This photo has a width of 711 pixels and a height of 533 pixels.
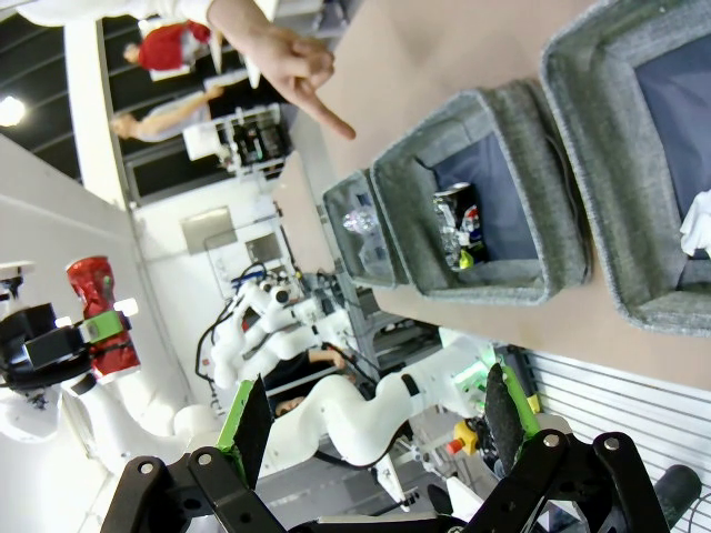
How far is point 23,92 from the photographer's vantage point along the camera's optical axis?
3585 mm

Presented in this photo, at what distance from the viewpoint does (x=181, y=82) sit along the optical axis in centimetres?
501.5

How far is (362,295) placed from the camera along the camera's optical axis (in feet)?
6.305

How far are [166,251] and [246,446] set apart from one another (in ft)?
20.419

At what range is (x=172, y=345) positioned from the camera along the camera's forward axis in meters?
5.763

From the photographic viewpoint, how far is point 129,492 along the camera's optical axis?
0.083 meters

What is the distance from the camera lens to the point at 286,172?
6.932ft

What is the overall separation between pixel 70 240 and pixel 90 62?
9.190 ft

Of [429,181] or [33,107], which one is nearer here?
[429,181]

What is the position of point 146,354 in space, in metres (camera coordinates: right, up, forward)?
(-2.487, -0.934, 4.402)

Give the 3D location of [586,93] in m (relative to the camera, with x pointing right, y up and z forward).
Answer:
(0.182, 0.144, 0.260)

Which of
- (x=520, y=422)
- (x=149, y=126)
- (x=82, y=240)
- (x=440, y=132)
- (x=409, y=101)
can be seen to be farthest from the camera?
(x=82, y=240)

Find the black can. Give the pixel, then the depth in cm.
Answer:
[458,225], 52.0 cm

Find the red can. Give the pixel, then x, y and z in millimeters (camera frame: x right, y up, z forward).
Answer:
[93, 287], at (-253, -10, 341)

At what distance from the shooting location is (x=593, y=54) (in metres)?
0.246

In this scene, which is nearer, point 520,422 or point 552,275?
point 520,422

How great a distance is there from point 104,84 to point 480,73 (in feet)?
18.948

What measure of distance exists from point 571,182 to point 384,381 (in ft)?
2.173

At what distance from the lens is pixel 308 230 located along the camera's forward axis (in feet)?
6.816
